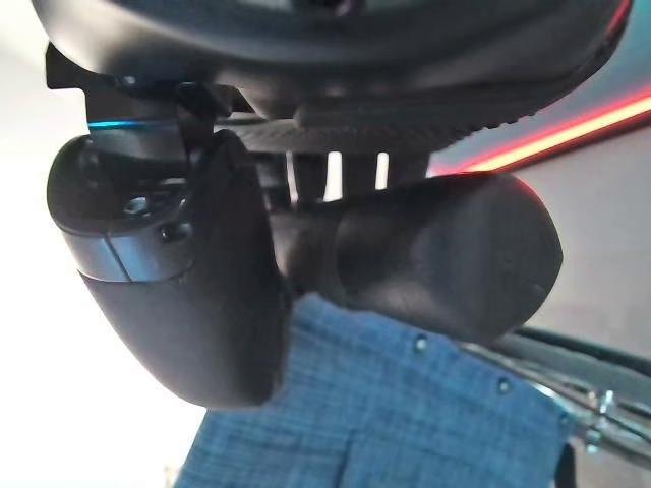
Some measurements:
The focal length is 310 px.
> Which of pixel <276, 435> and pixel <382, 351> is the camera farther from?
pixel <382, 351>
> Please determine how far apart pixel <269, 316> and pixel <356, 134> are. Use metres.
0.05 m
> How far are pixel <276, 435> and pixel <301, 327> from each other in metres?
0.05 m
> Say the depth of pixel <269, 316>. Use metres.
0.08 m
> Which of pixel <301, 327> and pixel <195, 369> is the camera farther from?
pixel <301, 327>
> Pixel <356, 134> is how far from the camera in metres?
0.07 m
